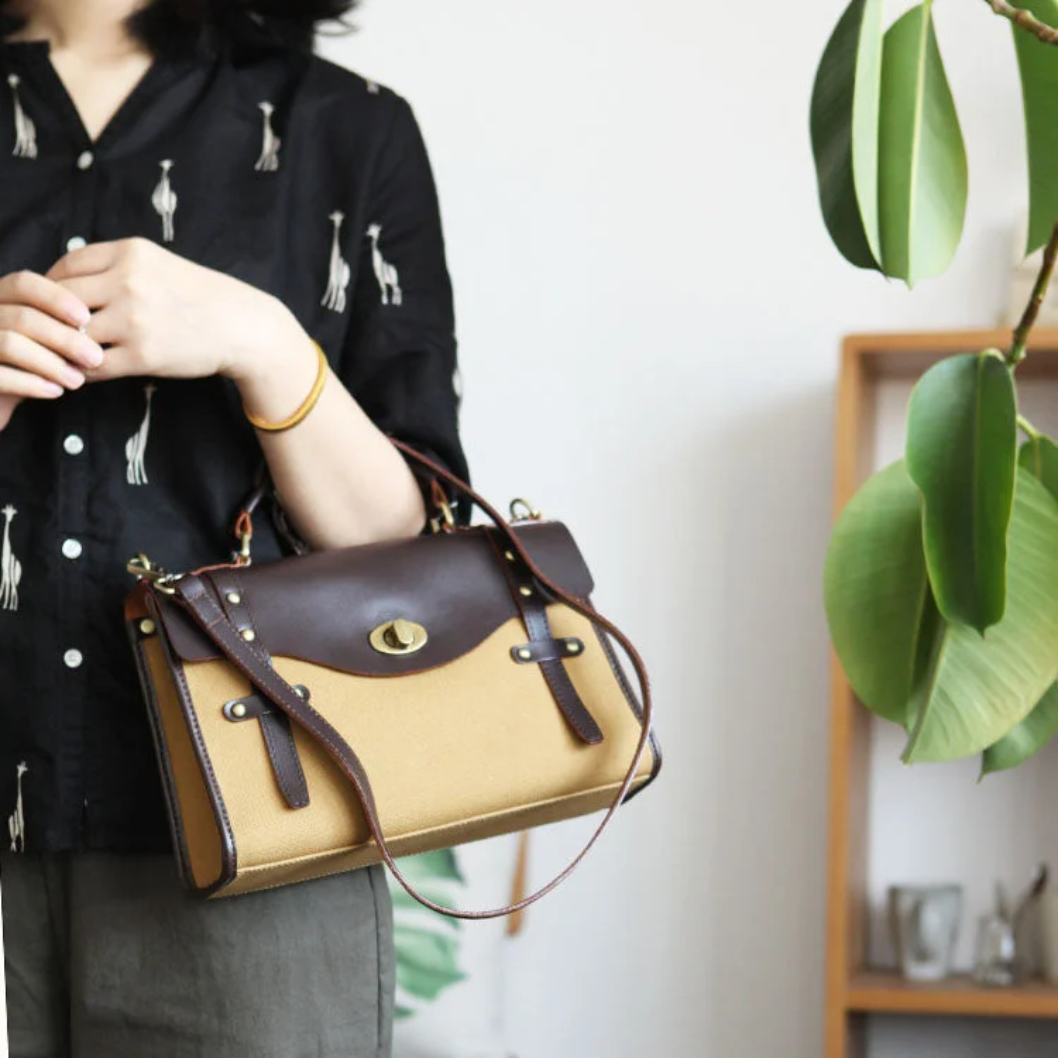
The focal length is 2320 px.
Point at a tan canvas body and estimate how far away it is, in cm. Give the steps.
Position in the image: (405, 748)
Opposite edges: (168, 782), (638, 722)
Size in pixels = √((638 - 168)² + (782 - 722)²) = 474 px
Actual size ≈ 28.0 cm
Distance = focal length × actual size / size in pixels = 2320 × 28.0 / 474 = 137.0 cm
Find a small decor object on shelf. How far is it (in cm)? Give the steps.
Position in the image: (926, 928)
Opposite edges: (924, 981), (926, 886)
Size in pixels = √((926 - 924)² + (981 - 886)²) = 95 px
Actual size ≈ 9.5 cm
Distance = focal length × actual size / size in pixels = 2320 × 9.5 / 95 = 232.0 cm
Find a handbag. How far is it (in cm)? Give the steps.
Position in the image: (387, 698)
Opposite edges: (150, 724), (641, 669)
Size in pixels = √((641 - 150)² + (724 - 669)²) = 494 px
Actual size ≈ 29.5 cm
Distance = focal length × actual size / size in pixels = 2320 × 29.5 / 494 = 138.5 cm
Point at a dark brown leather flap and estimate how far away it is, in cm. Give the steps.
Position in the image: (382, 594)
Opposite edges: (167, 632), (586, 569)
Size in pixels = √((586 - 167)² + (632 - 569)²) = 424 px
Actual size ≈ 25.9 cm
Distance = focal length × actual size / size in pixels = 2320 × 25.9 / 424 = 141.7 cm
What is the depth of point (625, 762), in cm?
143.6
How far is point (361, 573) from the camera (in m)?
1.418
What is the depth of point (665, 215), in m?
2.524
